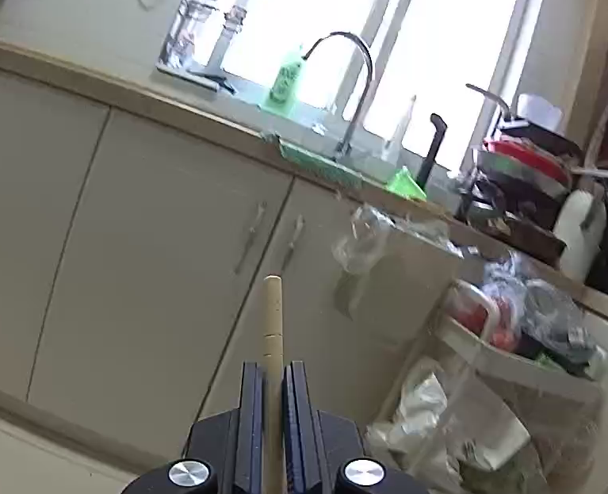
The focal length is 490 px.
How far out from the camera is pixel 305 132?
56.95 inches

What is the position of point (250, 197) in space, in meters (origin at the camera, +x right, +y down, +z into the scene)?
(-0.099, -0.093, 0.908)

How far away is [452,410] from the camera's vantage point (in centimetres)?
77.6

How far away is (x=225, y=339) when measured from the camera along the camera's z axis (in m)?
0.954

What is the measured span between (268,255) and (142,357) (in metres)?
0.334

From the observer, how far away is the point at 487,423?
78.2cm

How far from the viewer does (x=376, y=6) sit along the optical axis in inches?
59.74

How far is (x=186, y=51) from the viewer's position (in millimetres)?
1394

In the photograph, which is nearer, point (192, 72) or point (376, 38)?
point (192, 72)

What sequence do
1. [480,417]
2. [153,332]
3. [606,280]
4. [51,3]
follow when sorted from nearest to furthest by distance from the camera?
[480,417] < [153,332] < [606,280] < [51,3]

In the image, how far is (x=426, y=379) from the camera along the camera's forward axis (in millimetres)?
860

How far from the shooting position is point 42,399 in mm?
940

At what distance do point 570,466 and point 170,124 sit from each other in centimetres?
107.3

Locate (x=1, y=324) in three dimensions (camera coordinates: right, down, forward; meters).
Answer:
(-0.644, 0.166, 0.893)

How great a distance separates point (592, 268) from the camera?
46.96 inches

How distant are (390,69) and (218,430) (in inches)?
64.17

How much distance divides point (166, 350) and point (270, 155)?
1.435ft

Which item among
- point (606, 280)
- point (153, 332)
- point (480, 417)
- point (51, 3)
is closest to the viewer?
point (480, 417)

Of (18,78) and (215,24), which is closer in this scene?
(18,78)

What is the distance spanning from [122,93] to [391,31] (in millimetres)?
1043

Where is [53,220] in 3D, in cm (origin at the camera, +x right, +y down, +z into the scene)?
(-48.7, -5.3, 86.7)

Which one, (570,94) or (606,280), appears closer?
(606,280)

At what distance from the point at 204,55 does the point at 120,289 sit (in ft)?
2.867
